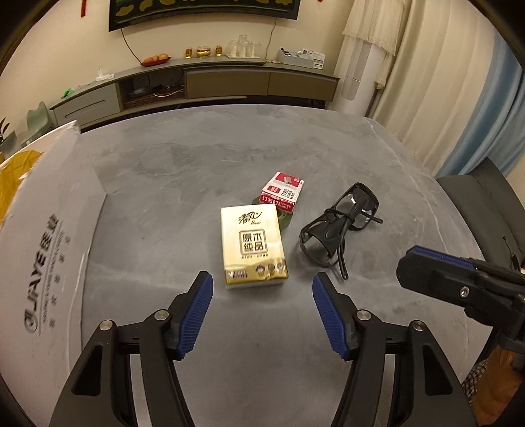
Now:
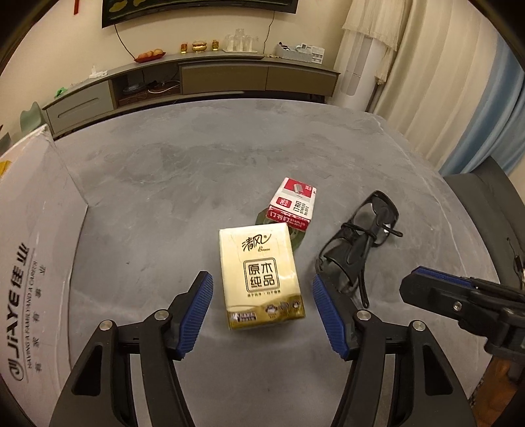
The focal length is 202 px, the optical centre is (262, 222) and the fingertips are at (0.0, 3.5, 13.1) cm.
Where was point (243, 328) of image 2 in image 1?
[238, 284]
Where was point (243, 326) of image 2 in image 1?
[237, 283]
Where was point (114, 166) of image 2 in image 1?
[129, 161]
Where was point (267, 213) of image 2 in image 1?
[260, 197]
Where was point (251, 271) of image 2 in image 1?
[245, 239]
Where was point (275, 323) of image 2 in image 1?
[263, 281]
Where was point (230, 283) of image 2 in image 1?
[228, 248]
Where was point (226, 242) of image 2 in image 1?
[226, 217]
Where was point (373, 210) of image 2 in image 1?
[353, 198]
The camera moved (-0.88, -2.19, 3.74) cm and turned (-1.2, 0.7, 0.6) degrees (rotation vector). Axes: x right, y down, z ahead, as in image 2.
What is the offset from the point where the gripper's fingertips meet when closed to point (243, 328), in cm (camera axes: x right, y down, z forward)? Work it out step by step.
Same point in image 1: (238, 284)
Lens distortion: too large to triangulate
Depth by eye ≈ 11.8 cm
Right of the camera ≈ -1.2 cm
Down from the camera ≈ 6.9 cm
From the fingertips = (right, down, depth) - fingertips = (-1.2, 6.9, 11.8) - (0.0, 3.5, 13.1) = (-1.2, 3.4, -1.3) cm
Between the fingers? no
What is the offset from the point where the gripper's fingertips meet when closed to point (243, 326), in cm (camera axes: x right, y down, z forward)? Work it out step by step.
Same point in image 1: (237, 283)
Lens distortion: too large to triangulate
Depth by eye ≈ 11.7 cm
Right of the camera ≈ -1.2 cm
Down from the camera ≈ 6.7 cm
From the fingertips = (right, down, depth) - fingertips = (-1.2, 6.7, 11.7) - (0.0, 3.5, 13.1) = (-1.2, 3.2, -1.4) cm
Between the fingers? no
